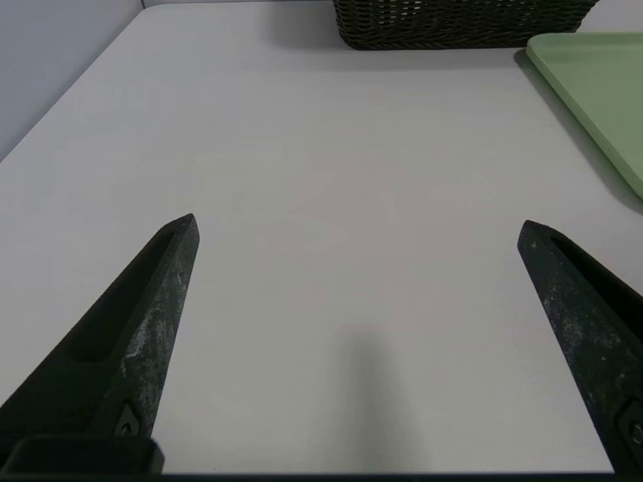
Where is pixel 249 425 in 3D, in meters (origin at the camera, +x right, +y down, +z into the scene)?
(-0.029, 0.074, 0.172)

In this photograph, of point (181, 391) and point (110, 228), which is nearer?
point (181, 391)

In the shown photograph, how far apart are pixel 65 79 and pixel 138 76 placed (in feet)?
0.215

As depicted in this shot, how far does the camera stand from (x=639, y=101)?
1.134 ft

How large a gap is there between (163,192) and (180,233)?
185 millimetres

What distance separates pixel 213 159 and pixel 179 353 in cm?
15.5

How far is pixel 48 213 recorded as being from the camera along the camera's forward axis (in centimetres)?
26.9

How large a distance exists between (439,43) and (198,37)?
10.13 inches

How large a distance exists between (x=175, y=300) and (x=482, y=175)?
0.778ft

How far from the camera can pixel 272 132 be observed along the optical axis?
0.331 metres

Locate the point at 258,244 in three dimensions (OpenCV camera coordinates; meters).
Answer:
(-0.036, 0.002, 0.245)

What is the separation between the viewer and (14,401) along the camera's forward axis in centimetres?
6.6

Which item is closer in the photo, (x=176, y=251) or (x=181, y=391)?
(x=176, y=251)

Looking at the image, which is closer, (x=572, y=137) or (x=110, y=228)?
(x=110, y=228)

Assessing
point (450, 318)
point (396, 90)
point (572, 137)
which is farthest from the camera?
point (396, 90)

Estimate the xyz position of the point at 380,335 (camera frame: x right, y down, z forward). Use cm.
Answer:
(2.7, 4.4, 20.0)

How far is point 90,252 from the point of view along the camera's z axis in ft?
0.802

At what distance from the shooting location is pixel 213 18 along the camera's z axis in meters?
0.517

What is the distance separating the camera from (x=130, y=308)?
0.086 meters

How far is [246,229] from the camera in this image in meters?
0.253

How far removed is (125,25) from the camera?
0.516 m

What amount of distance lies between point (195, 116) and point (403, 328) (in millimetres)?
249

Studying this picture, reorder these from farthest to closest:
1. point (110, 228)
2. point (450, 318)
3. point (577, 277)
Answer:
1. point (110, 228)
2. point (450, 318)
3. point (577, 277)
